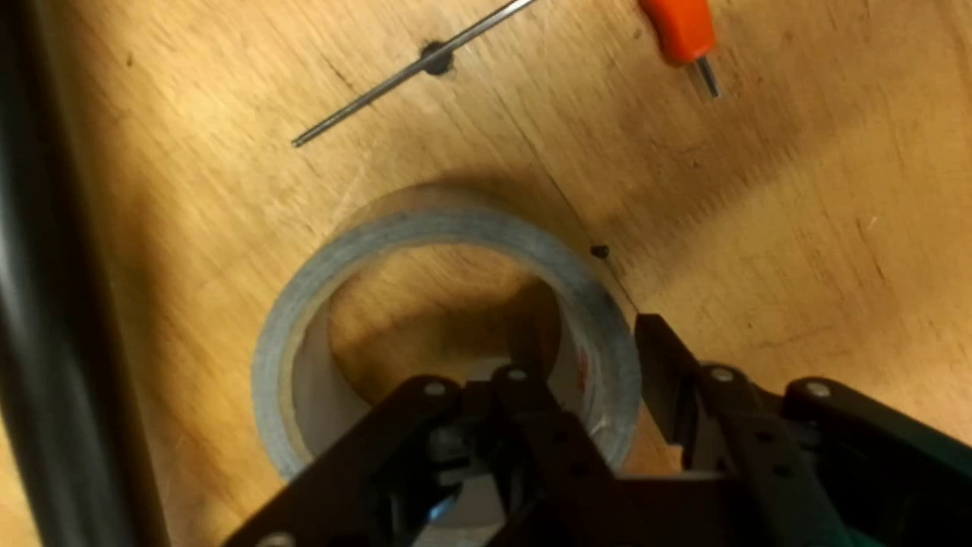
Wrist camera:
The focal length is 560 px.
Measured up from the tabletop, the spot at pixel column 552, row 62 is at 0.0 cm.
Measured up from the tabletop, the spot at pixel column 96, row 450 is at 3.8 cm.
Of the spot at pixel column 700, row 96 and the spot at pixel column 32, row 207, the spot at pixel column 700, row 96 is lower.
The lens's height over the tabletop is 17.4 cm.
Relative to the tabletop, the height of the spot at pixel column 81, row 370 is 3.7 cm.
